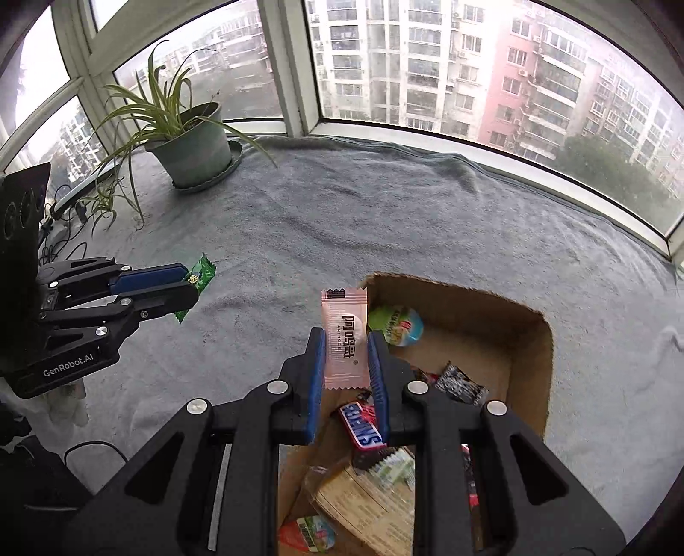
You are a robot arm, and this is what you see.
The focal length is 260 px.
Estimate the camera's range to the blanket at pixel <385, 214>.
Approx. 33.0 cm
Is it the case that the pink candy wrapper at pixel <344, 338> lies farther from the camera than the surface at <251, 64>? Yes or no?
No
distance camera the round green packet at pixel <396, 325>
Approx. 22.1 cm
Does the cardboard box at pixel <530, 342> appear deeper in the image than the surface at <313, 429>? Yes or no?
Yes
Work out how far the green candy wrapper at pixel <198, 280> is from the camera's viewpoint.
Approx. 15.8 cm
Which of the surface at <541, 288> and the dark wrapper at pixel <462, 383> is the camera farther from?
The surface at <541, 288>
